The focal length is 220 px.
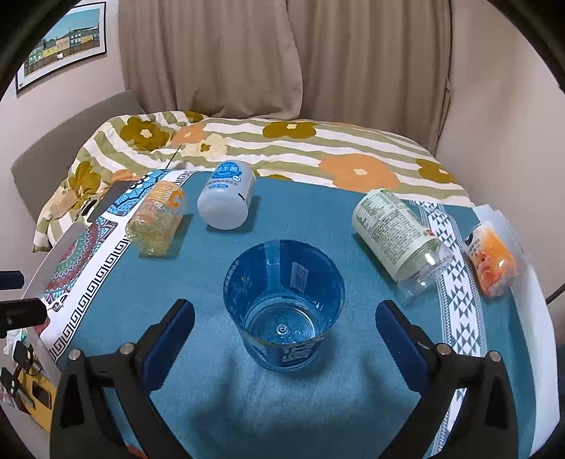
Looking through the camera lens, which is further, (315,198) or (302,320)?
(315,198)

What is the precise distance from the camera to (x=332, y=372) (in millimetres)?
148

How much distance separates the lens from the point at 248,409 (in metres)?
0.128

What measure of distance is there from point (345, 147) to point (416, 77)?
818mm

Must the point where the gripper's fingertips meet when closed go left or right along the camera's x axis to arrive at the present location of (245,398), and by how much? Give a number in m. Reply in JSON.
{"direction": "left", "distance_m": 0.030}

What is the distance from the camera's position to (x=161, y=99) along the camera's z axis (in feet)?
3.747

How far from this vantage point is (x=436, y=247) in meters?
0.163

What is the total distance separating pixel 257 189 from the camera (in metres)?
0.320

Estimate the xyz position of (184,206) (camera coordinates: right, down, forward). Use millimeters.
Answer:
(-129, -44, 262)

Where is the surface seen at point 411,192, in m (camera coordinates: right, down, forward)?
(0.429, -0.160, 0.624)

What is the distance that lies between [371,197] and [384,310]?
5.66 inches

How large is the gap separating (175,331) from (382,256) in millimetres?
186

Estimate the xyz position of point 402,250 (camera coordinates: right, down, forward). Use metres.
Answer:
(0.106, 0.009, 0.172)

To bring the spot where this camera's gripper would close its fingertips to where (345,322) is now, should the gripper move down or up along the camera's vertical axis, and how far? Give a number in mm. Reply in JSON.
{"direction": "down", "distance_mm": 37}

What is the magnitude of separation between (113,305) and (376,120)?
1.494 meters

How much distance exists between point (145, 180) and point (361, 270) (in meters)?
0.417

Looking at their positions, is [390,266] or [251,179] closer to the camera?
[390,266]

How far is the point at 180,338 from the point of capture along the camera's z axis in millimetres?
88

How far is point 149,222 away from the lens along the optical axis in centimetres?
20.1

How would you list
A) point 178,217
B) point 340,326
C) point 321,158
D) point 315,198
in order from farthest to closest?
1. point 321,158
2. point 315,198
3. point 178,217
4. point 340,326

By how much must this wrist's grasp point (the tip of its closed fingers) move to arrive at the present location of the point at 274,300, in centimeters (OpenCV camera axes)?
(-0.8, 1.5, 5.0)

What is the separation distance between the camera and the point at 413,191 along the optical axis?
24.74 inches

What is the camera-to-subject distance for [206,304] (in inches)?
7.58

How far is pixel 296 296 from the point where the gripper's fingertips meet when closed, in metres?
0.045

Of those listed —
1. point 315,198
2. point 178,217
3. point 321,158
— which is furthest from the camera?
point 321,158

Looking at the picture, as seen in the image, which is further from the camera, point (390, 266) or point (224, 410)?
point (390, 266)

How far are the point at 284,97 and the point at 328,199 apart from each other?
3.620 feet
